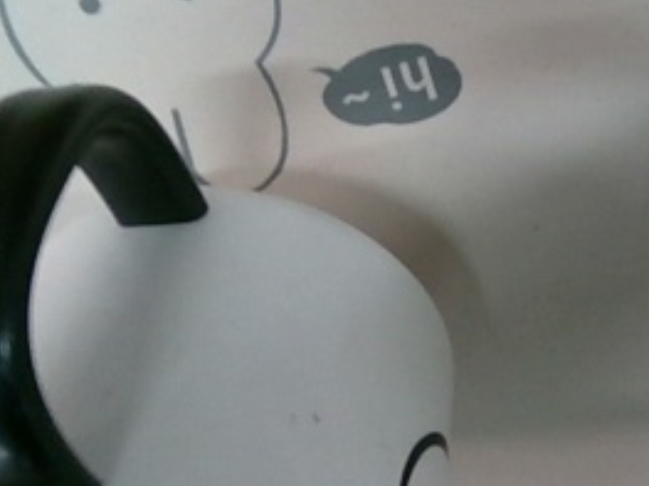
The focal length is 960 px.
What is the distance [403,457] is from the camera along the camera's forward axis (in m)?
0.144

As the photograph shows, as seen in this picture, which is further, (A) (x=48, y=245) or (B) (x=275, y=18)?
(B) (x=275, y=18)

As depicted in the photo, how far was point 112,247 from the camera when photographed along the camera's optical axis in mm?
151

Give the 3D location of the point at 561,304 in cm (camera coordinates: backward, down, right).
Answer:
(-21.3, 1.4, 5.4)

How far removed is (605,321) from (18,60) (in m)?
0.134

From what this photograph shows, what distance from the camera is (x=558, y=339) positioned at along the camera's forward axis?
216mm

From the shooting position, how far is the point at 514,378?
221mm

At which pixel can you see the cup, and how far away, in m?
[210,460], 0.123 m

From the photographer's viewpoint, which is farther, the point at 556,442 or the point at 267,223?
the point at 556,442

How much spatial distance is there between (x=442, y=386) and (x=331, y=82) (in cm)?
6.8

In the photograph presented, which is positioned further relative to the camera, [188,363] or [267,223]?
[267,223]

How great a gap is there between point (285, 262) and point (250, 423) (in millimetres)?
32

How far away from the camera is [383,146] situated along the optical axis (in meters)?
0.203

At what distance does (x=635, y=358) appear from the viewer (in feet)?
0.712

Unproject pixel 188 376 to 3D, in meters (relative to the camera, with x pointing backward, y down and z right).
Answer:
(-0.132, 0.018, -0.018)

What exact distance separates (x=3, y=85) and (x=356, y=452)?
0.368 feet

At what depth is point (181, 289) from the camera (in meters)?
0.143

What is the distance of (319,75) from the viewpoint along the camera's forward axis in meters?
0.198
